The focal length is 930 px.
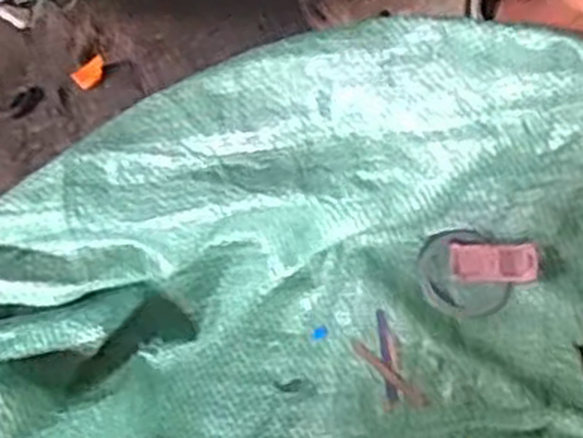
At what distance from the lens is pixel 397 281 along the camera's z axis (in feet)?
1.968

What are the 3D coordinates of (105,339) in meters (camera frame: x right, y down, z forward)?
(-0.111, 0.072, 0.554)

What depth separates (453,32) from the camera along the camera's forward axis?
524mm

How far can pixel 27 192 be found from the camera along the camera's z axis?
54.0 centimetres

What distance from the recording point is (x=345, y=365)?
1.939ft

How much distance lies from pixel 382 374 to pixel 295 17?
0.260m

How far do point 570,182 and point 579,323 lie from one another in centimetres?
8.9

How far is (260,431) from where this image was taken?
0.578m

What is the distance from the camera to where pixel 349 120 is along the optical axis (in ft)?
1.825

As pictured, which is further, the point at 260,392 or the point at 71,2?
the point at 71,2

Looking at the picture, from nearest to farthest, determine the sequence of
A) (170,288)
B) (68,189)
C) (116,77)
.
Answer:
(68,189) < (170,288) < (116,77)

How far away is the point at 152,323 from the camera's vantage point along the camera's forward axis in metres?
0.591

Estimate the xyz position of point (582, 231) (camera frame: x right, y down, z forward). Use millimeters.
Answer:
(187, 8, 606)

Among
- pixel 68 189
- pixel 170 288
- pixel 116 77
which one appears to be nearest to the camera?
pixel 68 189

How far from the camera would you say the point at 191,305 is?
0.592m

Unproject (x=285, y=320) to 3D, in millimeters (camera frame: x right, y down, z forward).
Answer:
(-4, 65, 601)

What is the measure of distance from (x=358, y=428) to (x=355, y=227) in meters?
0.125

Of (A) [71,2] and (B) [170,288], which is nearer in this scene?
(B) [170,288]

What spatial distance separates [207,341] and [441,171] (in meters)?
0.181

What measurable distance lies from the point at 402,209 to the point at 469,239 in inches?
2.64

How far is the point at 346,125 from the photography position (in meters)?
0.557

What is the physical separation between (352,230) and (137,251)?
0.130 meters

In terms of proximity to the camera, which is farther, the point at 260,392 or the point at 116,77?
the point at 116,77
